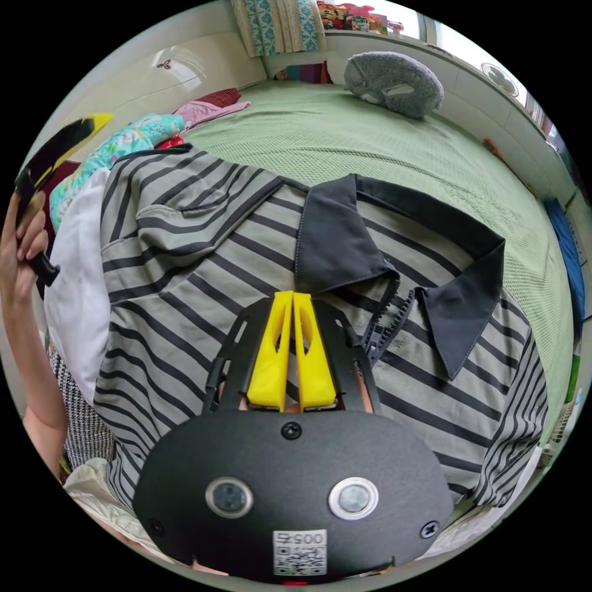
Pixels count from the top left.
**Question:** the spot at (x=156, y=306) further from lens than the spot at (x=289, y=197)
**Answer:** No

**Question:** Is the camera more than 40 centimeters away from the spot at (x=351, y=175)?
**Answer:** No

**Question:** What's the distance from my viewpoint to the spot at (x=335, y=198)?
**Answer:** 17.6 centimeters

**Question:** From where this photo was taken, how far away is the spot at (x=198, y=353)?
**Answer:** 15.8 centimeters

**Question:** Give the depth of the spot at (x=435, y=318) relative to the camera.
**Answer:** 13.8 centimeters

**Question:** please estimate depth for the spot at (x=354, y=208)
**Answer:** 17.0 centimeters

